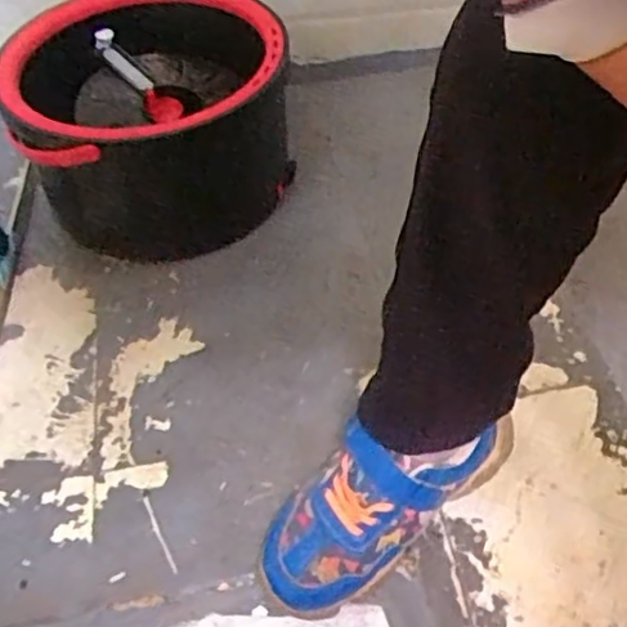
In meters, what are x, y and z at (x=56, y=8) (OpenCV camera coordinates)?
(-0.294, -0.348, 0.864)

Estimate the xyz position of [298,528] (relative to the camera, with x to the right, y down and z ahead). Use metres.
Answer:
(-0.012, 0.170, 0.631)

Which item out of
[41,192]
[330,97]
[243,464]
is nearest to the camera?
[243,464]

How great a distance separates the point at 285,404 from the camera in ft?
2.426

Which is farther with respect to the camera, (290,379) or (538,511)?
(290,379)

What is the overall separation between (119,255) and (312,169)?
24.9 centimetres

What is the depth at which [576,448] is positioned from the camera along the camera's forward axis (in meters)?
0.698

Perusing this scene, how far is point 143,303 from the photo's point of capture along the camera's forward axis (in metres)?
0.836

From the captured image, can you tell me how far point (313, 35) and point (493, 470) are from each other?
594 millimetres

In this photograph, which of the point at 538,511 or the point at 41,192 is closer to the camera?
the point at 538,511

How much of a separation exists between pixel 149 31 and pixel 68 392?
43.8cm

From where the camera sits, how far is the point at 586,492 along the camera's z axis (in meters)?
0.673

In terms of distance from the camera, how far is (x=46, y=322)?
0.818 m

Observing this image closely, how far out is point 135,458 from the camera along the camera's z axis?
2.353 feet

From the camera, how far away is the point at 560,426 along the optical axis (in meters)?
0.712

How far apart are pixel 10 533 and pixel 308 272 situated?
0.378 meters

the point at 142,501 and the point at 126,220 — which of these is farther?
the point at 126,220

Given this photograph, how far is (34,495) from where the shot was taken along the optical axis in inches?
27.64

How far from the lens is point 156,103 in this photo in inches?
33.83

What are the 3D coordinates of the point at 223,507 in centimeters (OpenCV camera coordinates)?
(-7.8, 16.7, 69.0)

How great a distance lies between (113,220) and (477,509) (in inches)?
19.98

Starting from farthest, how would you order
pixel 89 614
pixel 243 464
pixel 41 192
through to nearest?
1. pixel 41 192
2. pixel 243 464
3. pixel 89 614

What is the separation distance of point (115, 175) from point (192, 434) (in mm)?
332
